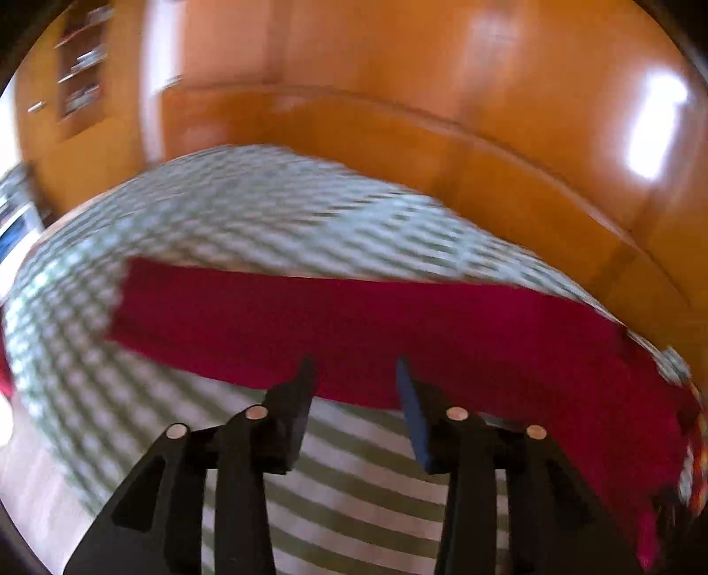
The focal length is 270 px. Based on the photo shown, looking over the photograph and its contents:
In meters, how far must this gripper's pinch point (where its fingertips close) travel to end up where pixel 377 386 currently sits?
0.089

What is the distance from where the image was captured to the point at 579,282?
15.97 inches

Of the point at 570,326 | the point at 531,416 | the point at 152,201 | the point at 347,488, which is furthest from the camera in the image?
the point at 152,201

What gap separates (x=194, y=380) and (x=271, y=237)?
0.192m

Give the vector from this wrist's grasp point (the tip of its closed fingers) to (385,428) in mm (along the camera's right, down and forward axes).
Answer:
(25, 69, 63)

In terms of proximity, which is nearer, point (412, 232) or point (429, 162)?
point (412, 232)

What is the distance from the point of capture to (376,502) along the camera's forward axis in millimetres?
152

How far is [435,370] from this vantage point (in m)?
0.217

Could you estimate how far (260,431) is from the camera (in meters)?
0.071

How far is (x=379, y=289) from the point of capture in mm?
274

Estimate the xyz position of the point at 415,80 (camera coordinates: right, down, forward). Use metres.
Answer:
(0.098, -0.339, 0.320)

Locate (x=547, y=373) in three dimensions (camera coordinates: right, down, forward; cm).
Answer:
(19.9, 7.9, 21.8)

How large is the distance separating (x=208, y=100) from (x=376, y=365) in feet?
2.277

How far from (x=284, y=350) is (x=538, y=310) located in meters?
0.286

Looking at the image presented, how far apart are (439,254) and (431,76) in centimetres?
28.8

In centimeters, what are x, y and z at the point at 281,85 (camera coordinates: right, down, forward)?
(-13.9, -41.0, 39.8)

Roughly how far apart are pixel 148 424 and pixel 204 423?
0.051 m

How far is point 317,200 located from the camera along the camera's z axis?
1.237ft

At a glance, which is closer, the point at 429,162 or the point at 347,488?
the point at 347,488

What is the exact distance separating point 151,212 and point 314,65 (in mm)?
372

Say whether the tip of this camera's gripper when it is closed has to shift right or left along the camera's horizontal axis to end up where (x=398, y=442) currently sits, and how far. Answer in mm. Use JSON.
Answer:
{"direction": "right", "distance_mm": 35}

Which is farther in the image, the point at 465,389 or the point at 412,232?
the point at 412,232

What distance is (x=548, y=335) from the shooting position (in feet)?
0.819

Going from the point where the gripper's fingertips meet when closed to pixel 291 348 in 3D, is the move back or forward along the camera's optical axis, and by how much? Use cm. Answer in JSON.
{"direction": "forward", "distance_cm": 8.9}

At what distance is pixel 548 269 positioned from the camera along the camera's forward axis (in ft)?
1.189

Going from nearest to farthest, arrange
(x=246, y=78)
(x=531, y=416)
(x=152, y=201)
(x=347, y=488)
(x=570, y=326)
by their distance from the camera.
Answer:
(x=347, y=488) < (x=531, y=416) < (x=570, y=326) < (x=152, y=201) < (x=246, y=78)

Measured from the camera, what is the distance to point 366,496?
0.507 ft
